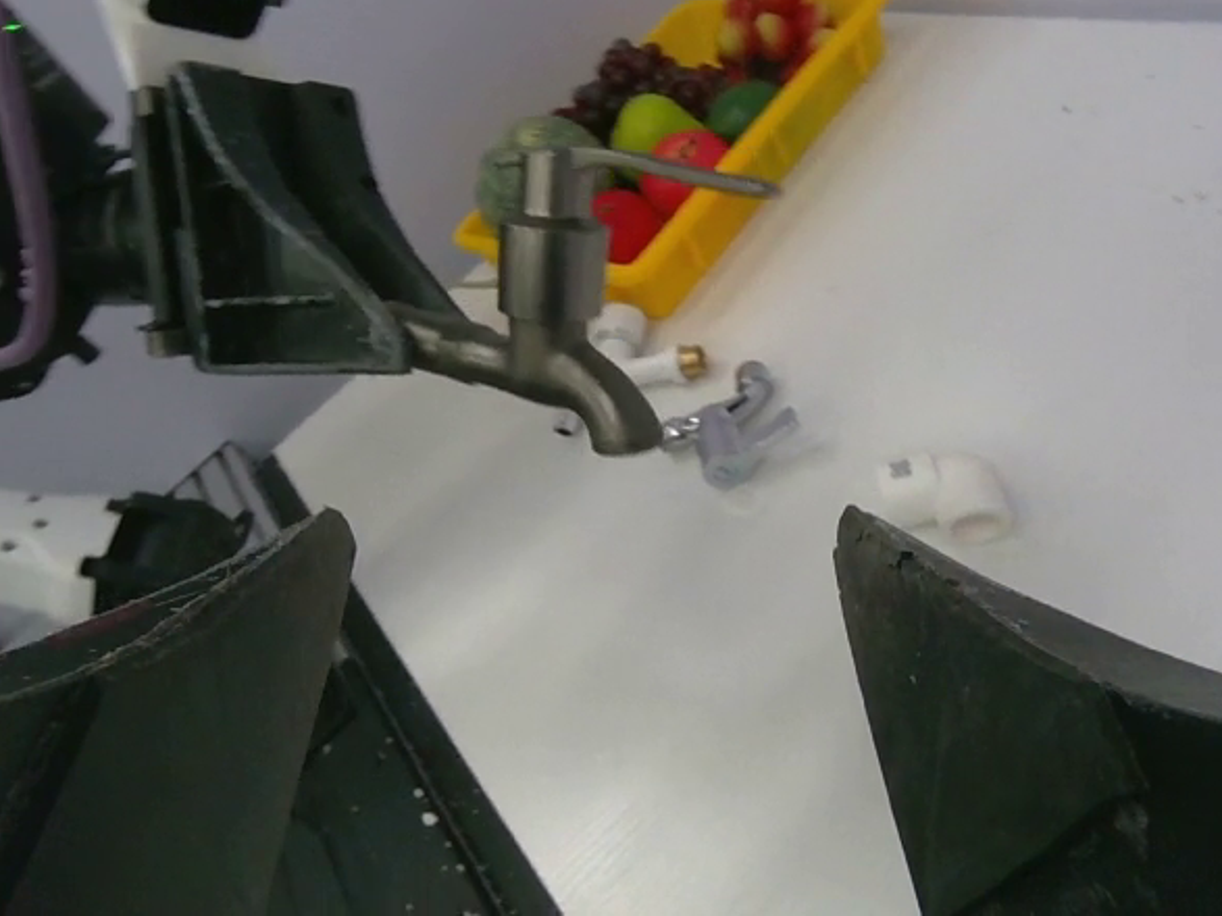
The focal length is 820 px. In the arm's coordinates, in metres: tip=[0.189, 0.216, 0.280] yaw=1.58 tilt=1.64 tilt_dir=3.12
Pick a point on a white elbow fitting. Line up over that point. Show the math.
White elbow fitting: at (950, 490)
Spot straight below the gripper: (888, 903)
Offset right in the picture ≈ 0.075 m
Offset up in the picture ≈ 0.163 m
Picture right, in the arm's axes = (cos(yaw), sin(yaw)) = (cos(1.58), sin(1.58)) = (-0.009, 1.000)
Picture up, in the arm's axes = (-sin(yaw), cos(yaw)) = (-1.000, -0.009)
Move = offset right · picture right + offset up · picture up = 0.075 · (-0.009, 1.000) + 0.163 · (-1.000, -0.009) = (-0.164, 0.074) m
Target = tip + move = (0.189, 0.216) + (-0.164, 0.074) = (0.025, 0.290) m
Length of the move = √((-0.164)² + 0.074²) = 0.180 m
Lined up already (within 0.02 m)? 0.180 ≥ 0.02, so no
